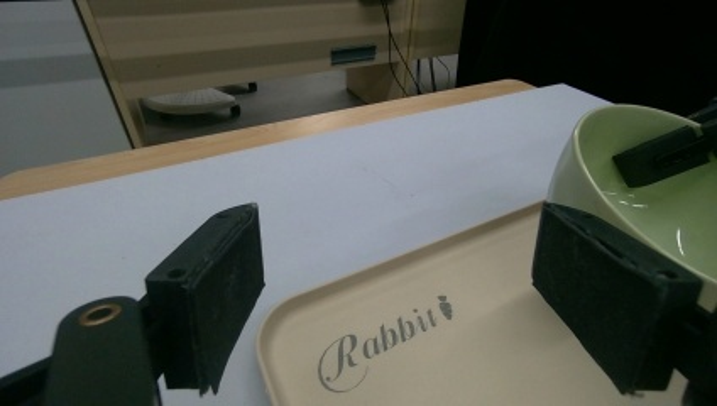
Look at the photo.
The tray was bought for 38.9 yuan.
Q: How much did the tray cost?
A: The tray cost 38.9 yuan.
Q: Does the surface at (175, 58) appear closer to the camera than the green bowl near (655, 213) in this picture? True or false?
A: False.
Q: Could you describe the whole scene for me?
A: Two dark gripper jaws reach in from the sides over a table with a white surface and a wooden edge. A beige tray with lettering on it lies in front of them, and another black tool reaches into a pale green bowl on the right. Behind the table are wood-coloured furniture, some dark cables and a very dark area at the upper right.
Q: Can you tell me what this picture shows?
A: Black gripper jaws are held over a white-topped table with a beige tray and a light green bowl on the right.
